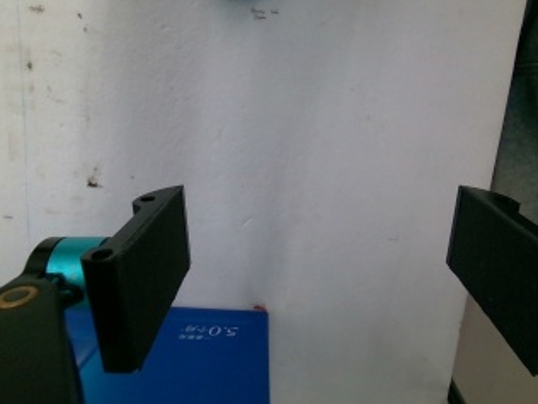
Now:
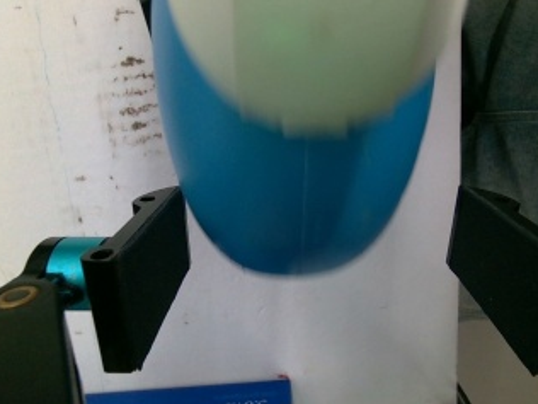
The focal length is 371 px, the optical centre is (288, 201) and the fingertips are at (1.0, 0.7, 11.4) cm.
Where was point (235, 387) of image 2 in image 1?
[202, 312]
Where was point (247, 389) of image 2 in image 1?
[216, 315]
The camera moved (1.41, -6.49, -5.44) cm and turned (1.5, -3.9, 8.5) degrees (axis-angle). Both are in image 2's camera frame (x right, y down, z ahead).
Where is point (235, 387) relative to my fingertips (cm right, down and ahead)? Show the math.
Same point in image 1: (202, 312)
Lens distortion: small
Corrected for the turn = (202, 312) rotated by (-1.5, 3.9, -8.5) degrees = (245, 331)
Disparity in y = 331 − 387 = -56 px
Pixels from centre = 331 − 201 = 130 px
Depth = (focal length × move down − pixels from centre × move ahead) / disparity = (371 × (-6.49) − 130 × (-5.44)) / (-56) = (-2407.79 − (-707.2)) / (-56) = -1700.59 / (-56) = 30.4 cm
Right of the camera ≈ -4.3 cm
Down from the camera ≈ 15.4 cm
From the fingertips = (right, down, depth) − fingertips = (-4.3, 15.4, 30.4) − (1.0, 0.7, 11.4) = (-5.3, 14.7, 19.0) cm
Would closing now pinch that exact spot? no
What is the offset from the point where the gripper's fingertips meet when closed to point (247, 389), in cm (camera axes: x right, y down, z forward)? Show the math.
Same point in image 1: (216, 315)
Lens distortion: small
Corrected for the turn = (216, 315) rotated by (-1.5, 3.9, -8.5) degrees = (260, 332)
Disparity in y = 332 − 389 = -57 px
Pixels from centre = 332 − 201 = 131 px
Depth = (focal length × move down − pixels from centre × move ahead) / disparity = (371 × (-6.49) − 131 × (-5.44)) / (-57) = (-2407.79 − (-712.64)) / (-57) = -1695.15 / (-57) = 29.7 cm
Right of the camera = (x − centre x) × depth / focal length = (247 − 288) × 29.7 / 371 = -3.3 cm
Down from the camera = (y − centre y) × depth / focal length = (389 − 201) × 29.7 / 371 = 15.1 cm
From the fingertips = (right, down, depth) − fingertips = (-3.3, 15.1, 29.7) − (1.0, 0.7, 11.4) = (-4.3, 14.4, 18.3) cm
Would closing now pinch that exact spot? no
